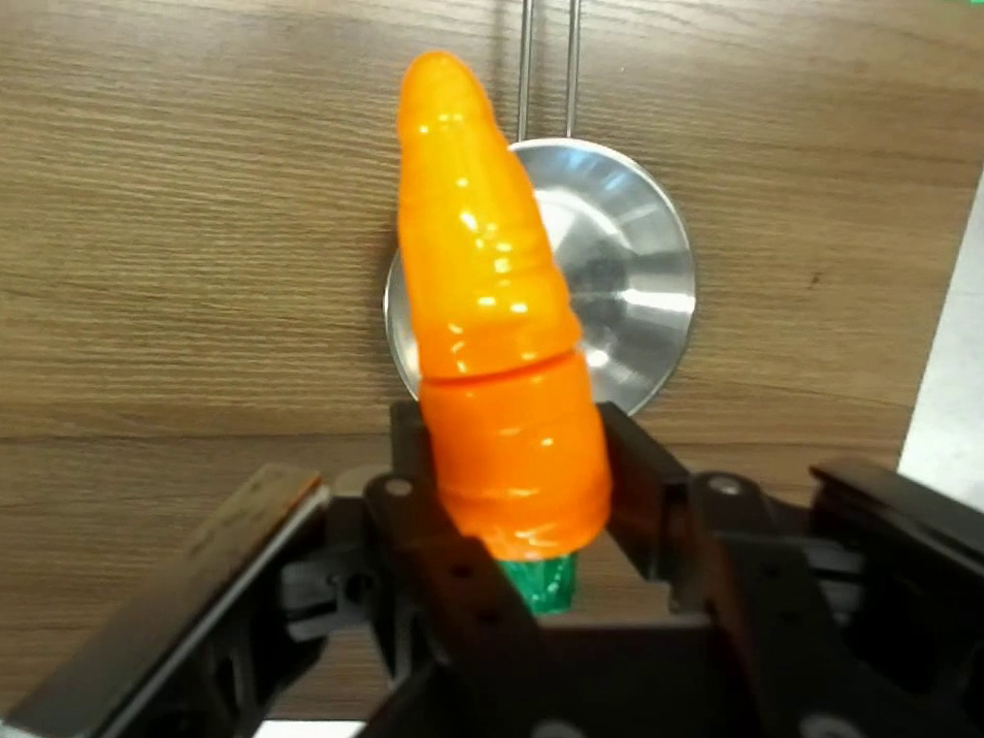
The real-world width of the carrot plushie is close to 0.030 m.
Taking depth into account, the brown wooden table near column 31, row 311 and the pan near column 633, row 279 are 0.274 m apart.
End to end, the carrot plushie spans about 0.113 m.
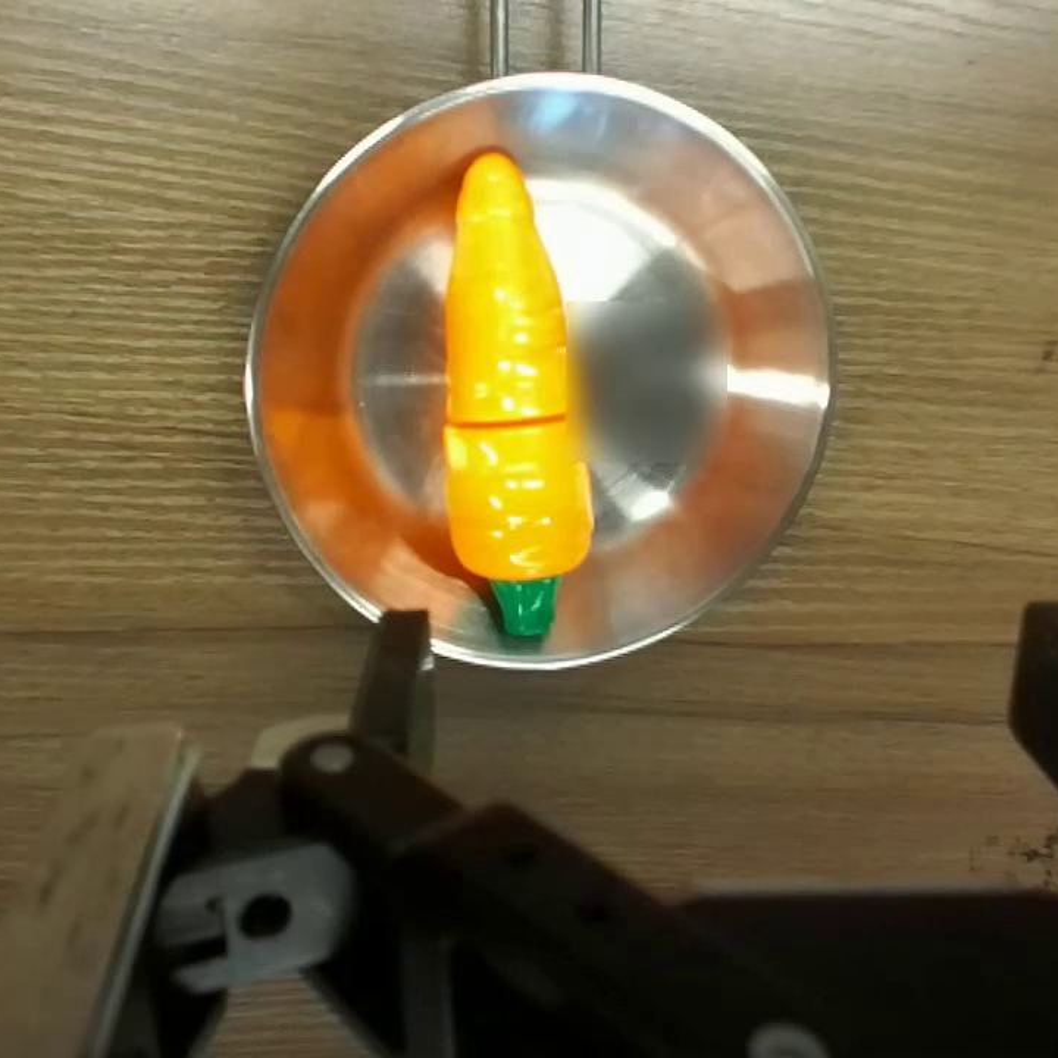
The real-world width of the carrot is close to 0.030 m.
Taking depth into account, the pan near column 659, row 369 and the carrot near column 509, row 369 are 0.053 m apart.
End to end, the carrot spans about 0.117 m.
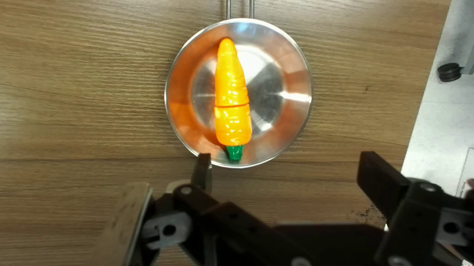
Taking depth into account, the carrot near column 233, row 92 and the pan near column 296, row 122 are 0.078 m apart.
